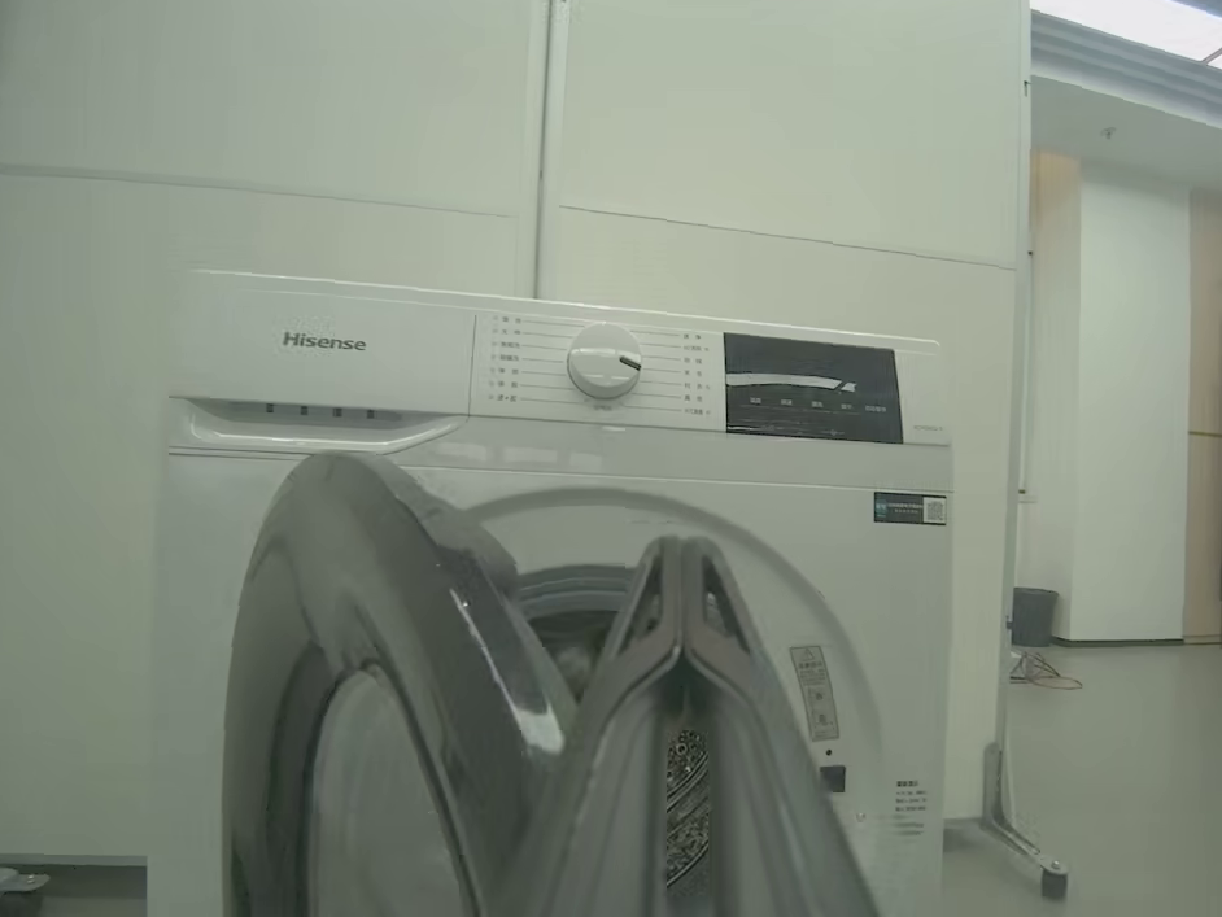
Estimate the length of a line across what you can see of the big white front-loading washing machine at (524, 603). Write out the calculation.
True size: about 56.1 cm
Endpoints: (158, 593), (947, 616)
Size in pixels = sqrt((947 - 158)^2 + (616 - 593)^2) = 789 px
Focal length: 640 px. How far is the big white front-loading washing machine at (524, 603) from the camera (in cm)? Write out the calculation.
Depth = focal length * true size / size in pixels = 640 * 56.1 / 789 = 45.5 cm
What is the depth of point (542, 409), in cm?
46.5
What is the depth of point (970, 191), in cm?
115.7
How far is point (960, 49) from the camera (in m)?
1.14
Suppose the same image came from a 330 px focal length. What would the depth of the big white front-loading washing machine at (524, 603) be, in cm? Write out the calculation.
Depth = focal length * true size / size in pixels = 330 * 56.1 / 789 = 23.5 cm
